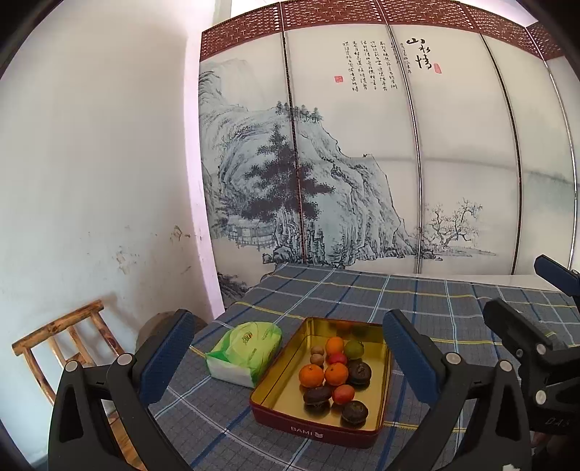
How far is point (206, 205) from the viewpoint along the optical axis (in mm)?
1062

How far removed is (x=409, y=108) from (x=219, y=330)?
3.279ft

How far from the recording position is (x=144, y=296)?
824 millimetres

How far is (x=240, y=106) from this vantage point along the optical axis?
86.2cm

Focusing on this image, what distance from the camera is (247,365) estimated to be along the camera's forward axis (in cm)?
30.6

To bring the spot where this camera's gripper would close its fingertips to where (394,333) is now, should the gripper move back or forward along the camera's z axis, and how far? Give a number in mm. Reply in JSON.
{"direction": "back", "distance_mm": 39}

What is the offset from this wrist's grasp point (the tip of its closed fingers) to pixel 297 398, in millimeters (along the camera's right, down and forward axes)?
(15, 201, 159)

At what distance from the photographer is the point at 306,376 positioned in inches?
11.92

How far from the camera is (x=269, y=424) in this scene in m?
0.23

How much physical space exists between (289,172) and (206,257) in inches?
24.94

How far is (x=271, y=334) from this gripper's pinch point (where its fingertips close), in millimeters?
306

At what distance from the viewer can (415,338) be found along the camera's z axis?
0.08m

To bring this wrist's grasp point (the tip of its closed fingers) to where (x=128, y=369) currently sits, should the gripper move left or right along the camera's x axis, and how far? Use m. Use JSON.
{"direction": "left", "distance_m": 0.056}

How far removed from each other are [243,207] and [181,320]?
94.5 centimetres

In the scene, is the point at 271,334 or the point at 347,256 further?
the point at 347,256

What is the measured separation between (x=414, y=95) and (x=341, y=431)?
1.04 metres

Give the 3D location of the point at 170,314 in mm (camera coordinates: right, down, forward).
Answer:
(-573, 332, 942)

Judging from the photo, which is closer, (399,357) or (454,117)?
(399,357)

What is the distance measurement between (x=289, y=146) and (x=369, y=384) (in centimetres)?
85.4

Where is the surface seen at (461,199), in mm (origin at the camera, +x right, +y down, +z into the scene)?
(679, -185, 672)

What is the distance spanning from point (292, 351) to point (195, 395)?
194 millimetres

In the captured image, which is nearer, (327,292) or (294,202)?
(327,292)

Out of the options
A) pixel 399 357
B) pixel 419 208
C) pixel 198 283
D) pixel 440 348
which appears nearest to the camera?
pixel 399 357

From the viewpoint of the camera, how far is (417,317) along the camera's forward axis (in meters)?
0.45

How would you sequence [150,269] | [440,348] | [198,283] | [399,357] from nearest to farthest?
[399,357] → [440,348] → [150,269] → [198,283]

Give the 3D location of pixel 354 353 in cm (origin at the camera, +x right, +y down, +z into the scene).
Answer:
(11.6, 18.8, 35.0)

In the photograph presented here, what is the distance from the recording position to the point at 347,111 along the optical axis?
29.38 inches
